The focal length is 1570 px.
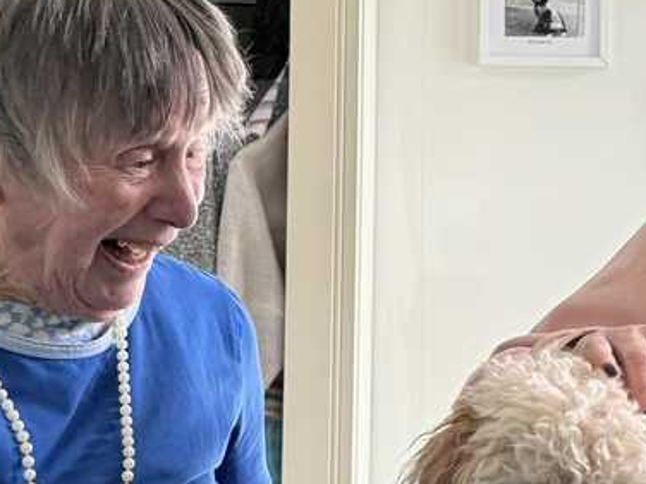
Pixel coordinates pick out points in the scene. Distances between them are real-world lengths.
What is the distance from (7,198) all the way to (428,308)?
76.4 inches

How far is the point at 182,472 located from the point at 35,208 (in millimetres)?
274

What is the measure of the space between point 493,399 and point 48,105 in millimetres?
429

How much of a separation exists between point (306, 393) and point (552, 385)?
1573mm

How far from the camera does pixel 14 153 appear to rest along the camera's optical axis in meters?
1.28

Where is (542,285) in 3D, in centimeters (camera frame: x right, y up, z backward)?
(45, -9, -318)

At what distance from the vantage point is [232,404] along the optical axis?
4.96 ft

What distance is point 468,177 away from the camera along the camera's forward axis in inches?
125

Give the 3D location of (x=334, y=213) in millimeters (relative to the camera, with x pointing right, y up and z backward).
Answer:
(19, 47, -2630)

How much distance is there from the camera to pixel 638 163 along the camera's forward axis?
316 centimetres

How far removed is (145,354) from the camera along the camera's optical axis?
1.44m

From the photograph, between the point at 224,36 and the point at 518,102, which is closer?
the point at 224,36

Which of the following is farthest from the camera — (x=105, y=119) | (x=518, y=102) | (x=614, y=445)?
(x=518, y=102)

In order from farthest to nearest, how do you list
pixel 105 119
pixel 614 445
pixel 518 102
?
pixel 518 102
pixel 105 119
pixel 614 445

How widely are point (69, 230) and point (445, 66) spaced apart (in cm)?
197

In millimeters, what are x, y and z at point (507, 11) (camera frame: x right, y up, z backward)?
(373, 467, -3162)

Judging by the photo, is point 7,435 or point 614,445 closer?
point 614,445

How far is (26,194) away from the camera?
4.25 feet

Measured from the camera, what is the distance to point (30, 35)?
49.5 inches

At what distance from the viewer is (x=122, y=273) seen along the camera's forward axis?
1333 mm

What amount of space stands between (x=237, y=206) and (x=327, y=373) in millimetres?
314

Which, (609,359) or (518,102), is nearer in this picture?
(609,359)

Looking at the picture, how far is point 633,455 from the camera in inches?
40.8
